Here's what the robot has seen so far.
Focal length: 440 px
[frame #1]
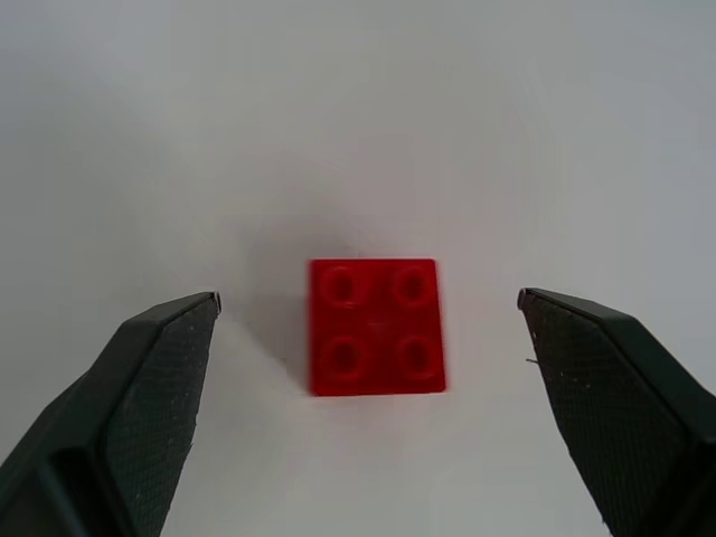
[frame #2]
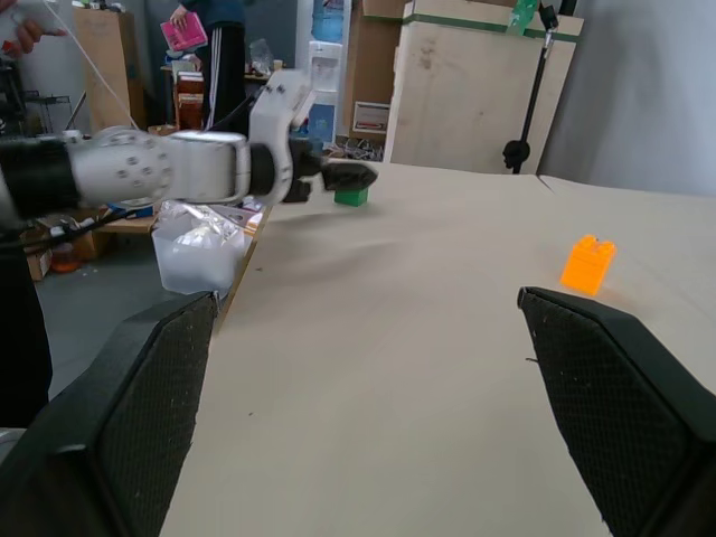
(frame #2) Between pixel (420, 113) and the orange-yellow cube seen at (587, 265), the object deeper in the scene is pixel (420, 113).
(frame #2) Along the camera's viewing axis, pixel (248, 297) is 33 cm out.
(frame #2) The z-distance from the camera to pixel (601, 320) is 8 cm.
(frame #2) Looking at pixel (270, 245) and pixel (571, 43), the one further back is pixel (571, 43).
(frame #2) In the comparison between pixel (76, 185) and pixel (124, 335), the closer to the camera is pixel (124, 335).
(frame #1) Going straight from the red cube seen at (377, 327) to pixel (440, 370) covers 2 cm.
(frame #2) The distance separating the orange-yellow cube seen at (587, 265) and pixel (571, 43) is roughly 88 cm.
